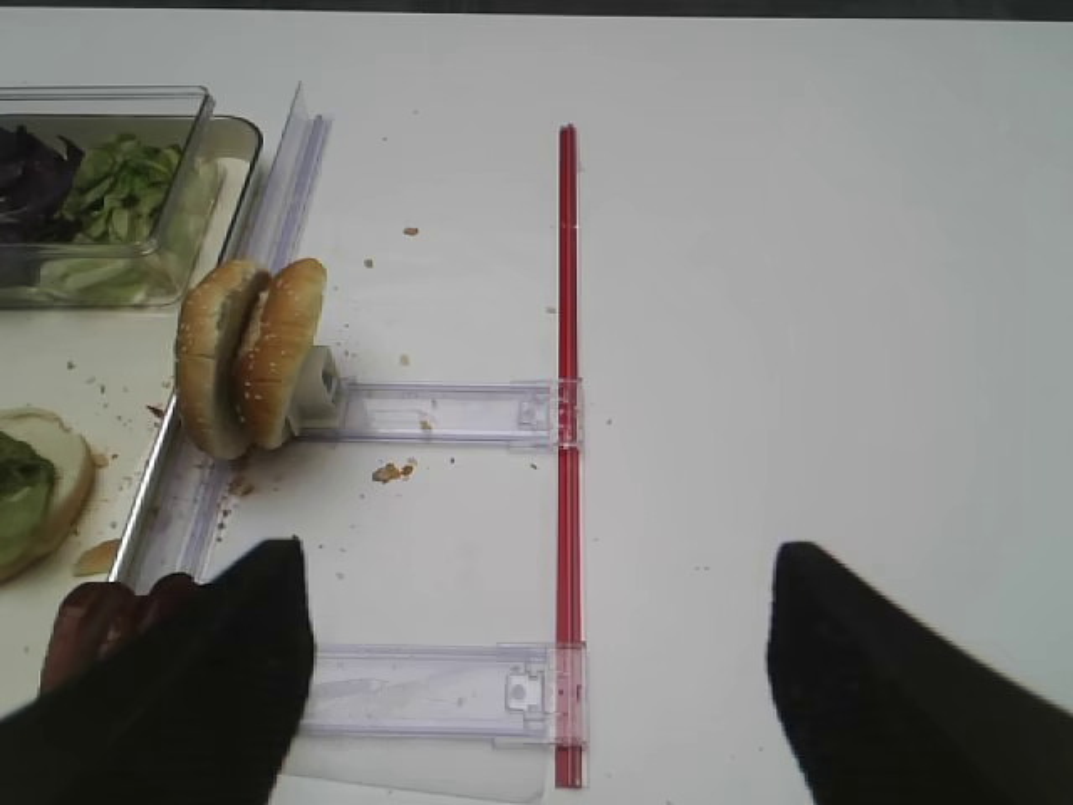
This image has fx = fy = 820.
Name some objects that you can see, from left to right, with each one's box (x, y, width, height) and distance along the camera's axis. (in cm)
clear plastic container: [0, 87, 223, 220], 45.8 cm
purple leafy vegetable: [0, 126, 84, 117], 47.4 cm
hamburger bun: [0, 408, 96, 174], 37.4 cm
green lettuce: [0, 431, 55, 134], 35.2 cm
metal tray: [0, 117, 263, 596], 42.0 cm
green lettuce: [62, 134, 119, 109], 46.2 cm
hamburger bun: [174, 260, 96, 200], 33.0 cm
hamburger bun: [233, 258, 94, 191], 34.0 cm
clear plastic rail: [300, 381, 280, 68], 40.9 cm
clear plastic rail: [302, 644, 285, 102], 32.7 cm
red strip: [555, 126, 28, 662], 34.7 cm

